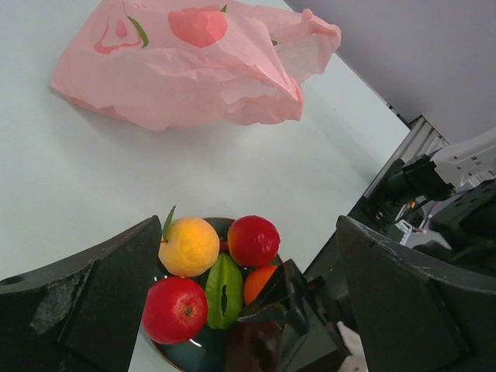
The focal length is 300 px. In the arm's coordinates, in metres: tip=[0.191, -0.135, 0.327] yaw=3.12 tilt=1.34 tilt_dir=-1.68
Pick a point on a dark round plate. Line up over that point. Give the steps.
Dark round plate: pixel (182, 353)
Spot straight below the gripper: (175, 286)
Error right in the picture ≈ 0.024 m
Error up in the picture ≈ -0.073 m
Picture right, in the arm's axes = (cos(yaw), sin(yaw)) = (cos(3.12), sin(3.12)) = (-1.000, 0.022)
Picture up, in the arm's axes = (-sin(yaw), cos(yaw)) = (-0.022, -1.000)
Move = error right × picture right + error up × picture up = 0.024 × (-1.000, 0.022) + (-0.073) × (-0.022, -1.000) = (-0.022, 0.074) m
Target = tip + move = (0.191, -0.135) + (-0.022, 0.074) = (0.169, -0.061) m
Length of the move = √((-0.022)² + 0.074²) = 0.077 m
Lined up before moving (within 0.02 m)? 0.077 ≥ 0.02, so no
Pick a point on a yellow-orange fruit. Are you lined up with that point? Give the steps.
Yellow-orange fruit: pixel (188, 246)
Spot straight below the gripper: (175, 286)
Error right in the picture ≈ 0.011 m
Error up in the picture ≈ 0.047 m
Picture right, in the arm's axes = (cos(yaw), sin(yaw)) = (cos(3.12), sin(3.12)) = (-1.000, 0.022)
Picture up, in the arm's axes = (-sin(yaw), cos(yaw)) = (-0.022, -1.000)
Move = error right × picture right + error up × picture up = 0.011 × (-1.000, 0.022) + 0.047 × (-0.022, -1.000) = (-0.012, -0.047) m
Target = tip + move = (0.191, -0.135) + (-0.012, -0.047) = (0.179, -0.182) m
Length of the move = √((-0.012)² + (-0.047)²) = 0.049 m
Lined up (within 0.02 m)? 0.049 ≥ 0.02, so no
